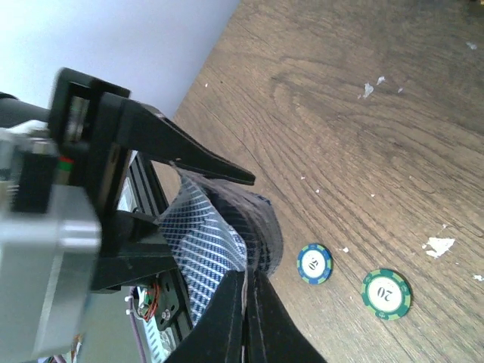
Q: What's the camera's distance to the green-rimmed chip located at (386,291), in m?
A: 0.243
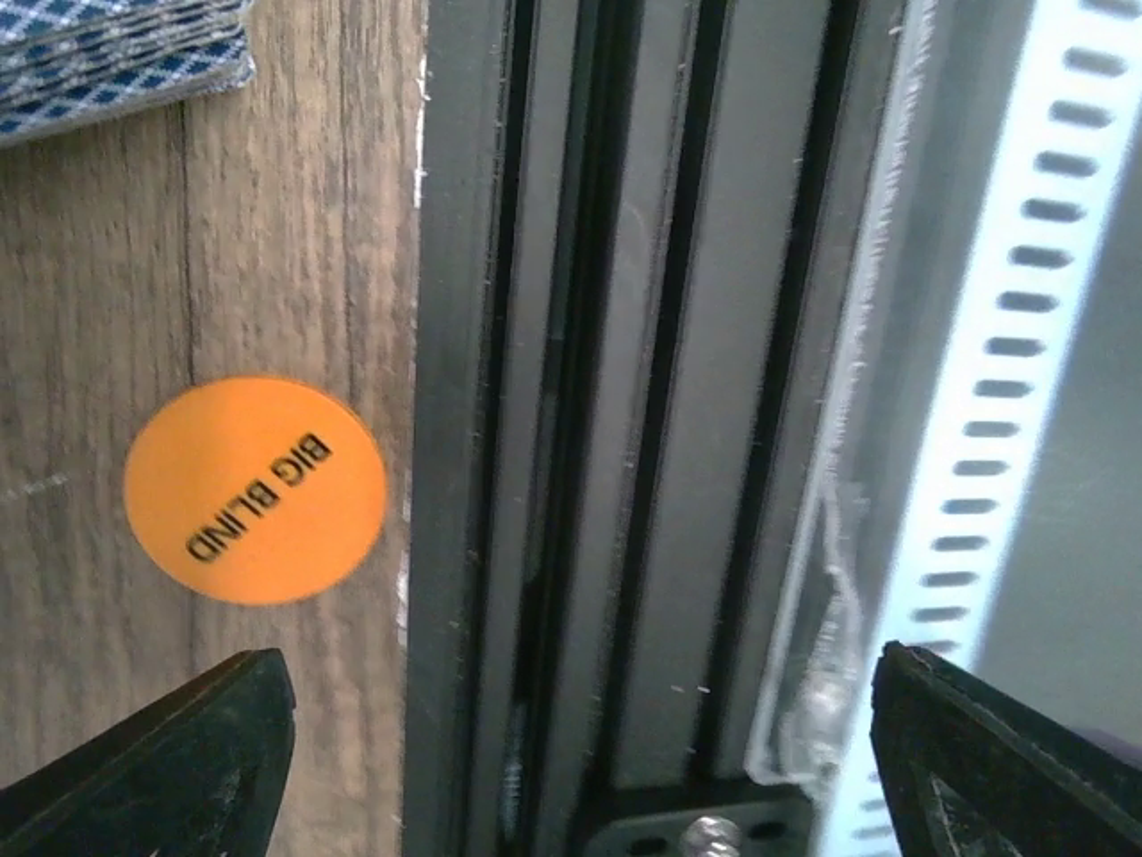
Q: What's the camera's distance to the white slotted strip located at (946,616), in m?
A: 0.198
